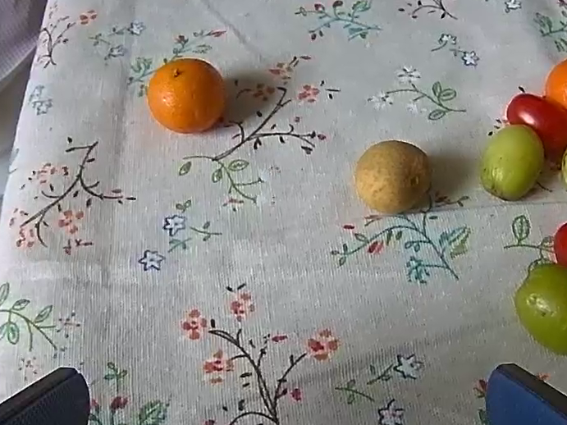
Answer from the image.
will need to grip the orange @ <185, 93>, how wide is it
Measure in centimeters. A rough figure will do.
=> roughly 3 centimeters
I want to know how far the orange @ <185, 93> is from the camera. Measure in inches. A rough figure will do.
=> Its depth is about 10 inches.
